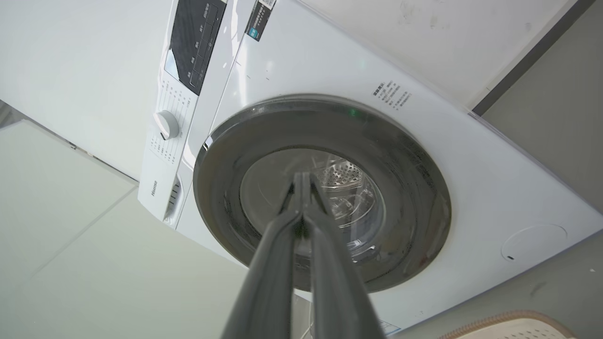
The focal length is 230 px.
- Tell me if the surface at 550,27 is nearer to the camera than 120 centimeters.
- Yes.
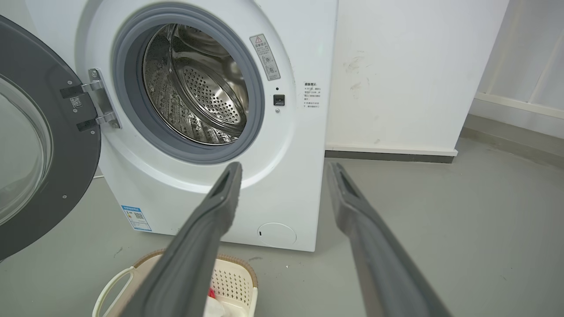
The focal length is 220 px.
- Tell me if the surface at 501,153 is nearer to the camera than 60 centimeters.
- No.
